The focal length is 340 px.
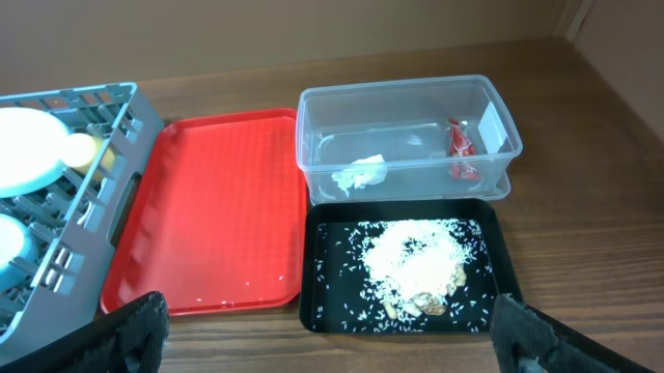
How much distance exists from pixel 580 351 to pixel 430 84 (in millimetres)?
545

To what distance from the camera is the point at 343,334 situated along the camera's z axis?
16.48 inches

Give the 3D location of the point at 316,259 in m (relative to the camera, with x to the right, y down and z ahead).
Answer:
(-0.017, 0.107, 0.482)

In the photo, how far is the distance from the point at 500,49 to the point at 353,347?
71.5cm

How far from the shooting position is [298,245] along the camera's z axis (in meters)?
0.503

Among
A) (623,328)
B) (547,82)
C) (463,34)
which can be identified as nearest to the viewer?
(623,328)

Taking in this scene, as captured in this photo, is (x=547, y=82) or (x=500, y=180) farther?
(x=547, y=82)

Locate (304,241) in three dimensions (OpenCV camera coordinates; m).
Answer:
(-0.034, 0.080, 0.475)

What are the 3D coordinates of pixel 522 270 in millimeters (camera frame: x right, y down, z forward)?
(258, 114, 445)

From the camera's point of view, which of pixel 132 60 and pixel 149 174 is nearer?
pixel 149 174

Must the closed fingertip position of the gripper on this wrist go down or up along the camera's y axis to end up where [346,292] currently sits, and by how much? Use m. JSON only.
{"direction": "down", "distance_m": 0.109}

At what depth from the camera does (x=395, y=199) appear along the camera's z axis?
0.531 metres

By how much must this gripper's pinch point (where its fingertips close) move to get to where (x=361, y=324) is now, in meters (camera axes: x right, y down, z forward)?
(0.041, 0.141, 0.327)

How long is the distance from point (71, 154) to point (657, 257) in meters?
0.855

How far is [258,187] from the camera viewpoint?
1.901 feet

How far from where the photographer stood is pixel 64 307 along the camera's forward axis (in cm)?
42.4

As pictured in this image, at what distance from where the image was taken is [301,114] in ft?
1.752

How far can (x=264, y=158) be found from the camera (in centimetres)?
62.0

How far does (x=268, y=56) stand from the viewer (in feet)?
2.616

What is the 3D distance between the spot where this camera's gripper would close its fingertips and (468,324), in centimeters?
38.1

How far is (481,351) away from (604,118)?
49.3 centimetres

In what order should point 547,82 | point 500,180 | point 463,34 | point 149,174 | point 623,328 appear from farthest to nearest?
1. point 463,34
2. point 547,82
3. point 149,174
4. point 500,180
5. point 623,328

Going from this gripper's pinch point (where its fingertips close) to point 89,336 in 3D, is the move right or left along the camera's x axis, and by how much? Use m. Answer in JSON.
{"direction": "left", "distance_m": 0.048}

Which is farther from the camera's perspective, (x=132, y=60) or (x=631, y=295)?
(x=132, y=60)

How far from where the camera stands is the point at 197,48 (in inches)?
30.56

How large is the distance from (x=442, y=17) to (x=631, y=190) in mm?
488

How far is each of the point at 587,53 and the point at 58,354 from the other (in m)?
0.940
